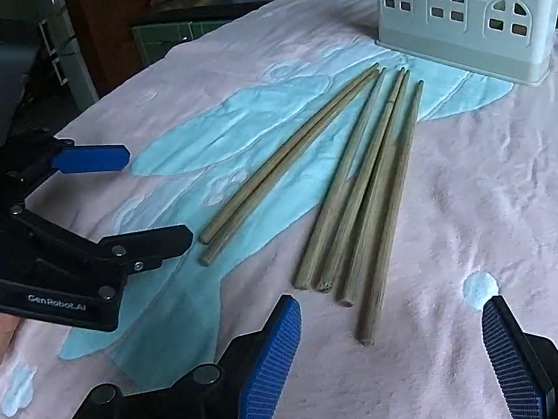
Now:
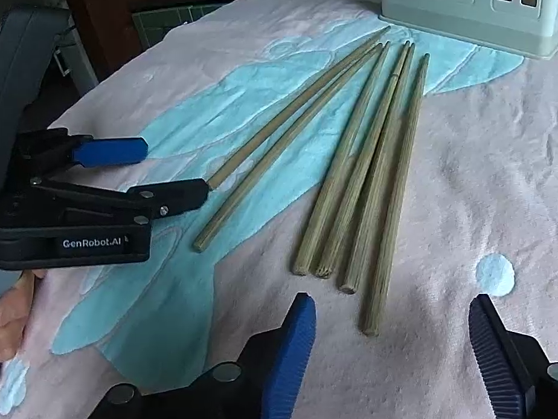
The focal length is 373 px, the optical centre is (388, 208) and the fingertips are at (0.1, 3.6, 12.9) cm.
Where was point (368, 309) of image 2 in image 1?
[364, 321]
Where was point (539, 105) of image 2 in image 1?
[526, 130]
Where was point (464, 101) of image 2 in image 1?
[454, 127]
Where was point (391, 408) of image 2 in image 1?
[385, 410]
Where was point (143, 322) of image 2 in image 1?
[152, 331]
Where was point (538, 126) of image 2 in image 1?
[524, 150]
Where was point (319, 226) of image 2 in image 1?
[320, 244]
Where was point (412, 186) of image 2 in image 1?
[405, 208]
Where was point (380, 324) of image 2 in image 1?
[375, 334]
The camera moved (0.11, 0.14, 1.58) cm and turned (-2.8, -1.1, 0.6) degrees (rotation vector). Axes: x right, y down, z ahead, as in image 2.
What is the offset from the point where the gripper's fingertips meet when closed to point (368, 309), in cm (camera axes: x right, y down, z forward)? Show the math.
Match in image 1: (364, 321)
Lens distortion: small
Without the rotation = (364, 321) rotated by (2.8, 1.1, -0.6) degrees = (373, 301)
Parallax in y = 301 - 309 = -8 px, too small to triangulate
Estimated depth: about 15.1 cm
Right of the camera = (x - centre x) * depth / focal length = (368 - 388) * 15.1 / 373 = -0.8 cm
Down from the camera = (y - centre y) * depth / focal length = (309 - 208) * 15.1 / 373 = 4.1 cm
From the fingertips = (right, down, depth) - fingertips = (-0.8, 4.1, 15.1) - (0.1, 3.6, 12.9) = (-0.9, 0.5, 2.2) cm
Between the fingers? no
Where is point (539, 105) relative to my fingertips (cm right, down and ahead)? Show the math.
Match in image 1: (526, 130)
Lens distortion: too large to triangulate
Estimated depth: about 24.5 cm
Right of the camera: about 10.9 cm
Down from the camera: about -7.4 cm
From the fingertips = (right, down, depth) - fingertips = (10.9, -7.4, 24.5) - (0.1, 3.6, 12.9) = (10.8, -11.0, 11.6) cm
Between the fingers? no
